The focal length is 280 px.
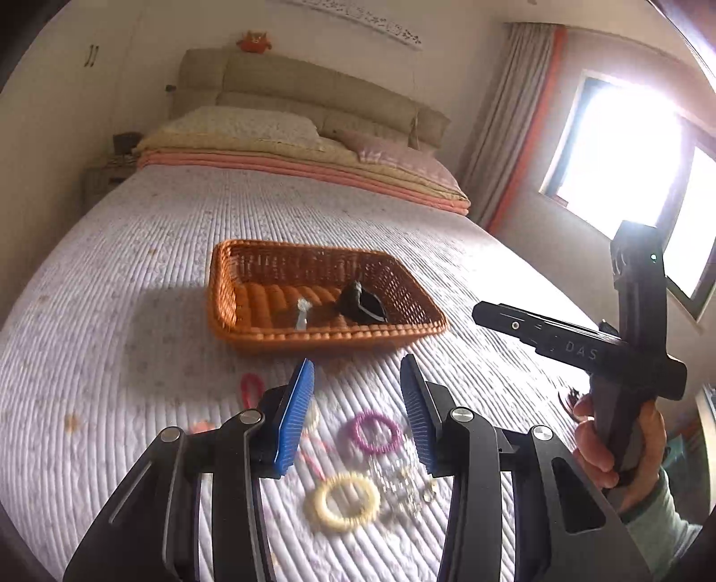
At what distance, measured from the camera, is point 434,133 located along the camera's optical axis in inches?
68.89

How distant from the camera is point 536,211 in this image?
64.63 inches

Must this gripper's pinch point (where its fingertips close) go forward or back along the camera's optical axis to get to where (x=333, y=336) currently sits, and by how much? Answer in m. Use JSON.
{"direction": "forward", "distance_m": 0.134}

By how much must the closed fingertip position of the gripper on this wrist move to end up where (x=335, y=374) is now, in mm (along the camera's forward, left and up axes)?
(172, 25, -54)

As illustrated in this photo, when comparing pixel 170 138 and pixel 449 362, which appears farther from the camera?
pixel 170 138

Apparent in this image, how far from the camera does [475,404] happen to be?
0.33 meters

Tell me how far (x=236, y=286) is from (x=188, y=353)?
12.4 cm

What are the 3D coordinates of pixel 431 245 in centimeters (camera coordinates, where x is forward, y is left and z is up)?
(82.4, -22.7, 15.9)

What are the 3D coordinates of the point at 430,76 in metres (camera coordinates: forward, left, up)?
(1.549, -0.546, 1.667)

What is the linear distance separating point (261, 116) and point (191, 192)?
0.63 m

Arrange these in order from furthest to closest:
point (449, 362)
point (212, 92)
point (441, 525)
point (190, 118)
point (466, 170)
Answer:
point (466, 170)
point (212, 92)
point (190, 118)
point (449, 362)
point (441, 525)

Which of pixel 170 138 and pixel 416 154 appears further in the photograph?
pixel 416 154

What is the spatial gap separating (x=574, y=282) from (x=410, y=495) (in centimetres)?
184.9

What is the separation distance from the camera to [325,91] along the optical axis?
1.32 m

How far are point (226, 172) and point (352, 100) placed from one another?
1052 mm

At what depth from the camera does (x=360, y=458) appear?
226 mm

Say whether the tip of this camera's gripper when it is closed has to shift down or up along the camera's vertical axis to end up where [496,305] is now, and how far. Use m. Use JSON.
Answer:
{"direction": "up", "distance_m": 0.028}

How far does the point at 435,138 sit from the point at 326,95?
2.904 ft

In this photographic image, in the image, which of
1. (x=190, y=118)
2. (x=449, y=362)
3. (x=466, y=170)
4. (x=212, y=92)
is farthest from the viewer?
(x=466, y=170)

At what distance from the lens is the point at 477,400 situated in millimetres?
333

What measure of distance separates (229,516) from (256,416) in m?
0.04

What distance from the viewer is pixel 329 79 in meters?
1.28

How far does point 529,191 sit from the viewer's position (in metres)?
1.67

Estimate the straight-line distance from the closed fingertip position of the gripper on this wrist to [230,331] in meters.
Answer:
0.15

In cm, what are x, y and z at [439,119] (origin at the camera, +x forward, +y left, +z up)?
(170.2, -61.2, 132.8)

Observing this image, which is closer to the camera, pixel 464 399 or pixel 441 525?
pixel 441 525

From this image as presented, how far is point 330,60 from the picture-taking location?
4.233 feet
